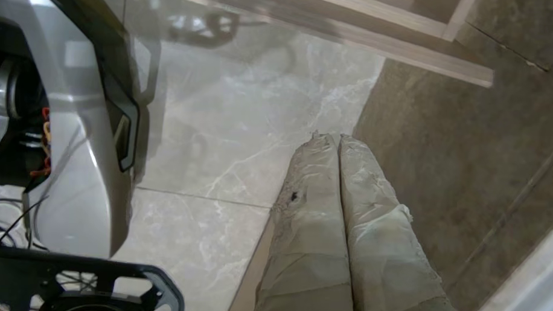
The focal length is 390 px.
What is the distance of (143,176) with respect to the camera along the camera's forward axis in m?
0.711

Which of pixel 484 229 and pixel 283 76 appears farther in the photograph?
pixel 283 76

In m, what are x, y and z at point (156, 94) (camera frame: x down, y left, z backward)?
(-0.095, 0.187, -0.626)

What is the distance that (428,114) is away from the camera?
19.17 inches

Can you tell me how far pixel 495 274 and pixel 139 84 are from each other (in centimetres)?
53.8

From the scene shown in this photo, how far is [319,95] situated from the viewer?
2.177 feet

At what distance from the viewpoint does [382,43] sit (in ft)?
0.944

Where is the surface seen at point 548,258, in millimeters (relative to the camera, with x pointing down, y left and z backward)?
(85, -224, -301)

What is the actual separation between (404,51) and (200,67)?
38.7 cm

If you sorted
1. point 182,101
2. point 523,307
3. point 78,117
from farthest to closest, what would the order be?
1. point 182,101
2. point 78,117
3. point 523,307

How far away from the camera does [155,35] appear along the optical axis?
1.889ft

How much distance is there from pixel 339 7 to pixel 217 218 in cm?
56.0

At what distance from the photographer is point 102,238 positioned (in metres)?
0.586

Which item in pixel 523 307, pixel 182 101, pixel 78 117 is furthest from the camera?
pixel 182 101

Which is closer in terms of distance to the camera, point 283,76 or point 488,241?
point 488,241

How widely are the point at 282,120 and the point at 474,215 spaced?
0.380 metres

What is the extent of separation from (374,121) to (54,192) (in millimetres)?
482

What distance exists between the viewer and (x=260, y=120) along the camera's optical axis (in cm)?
67.6

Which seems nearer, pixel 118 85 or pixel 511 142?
pixel 511 142

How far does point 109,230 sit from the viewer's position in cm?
57.8

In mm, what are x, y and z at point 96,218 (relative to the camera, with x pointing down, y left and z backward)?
(90, 253, -562)

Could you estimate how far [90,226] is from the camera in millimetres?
572

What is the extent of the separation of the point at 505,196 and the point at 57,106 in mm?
478
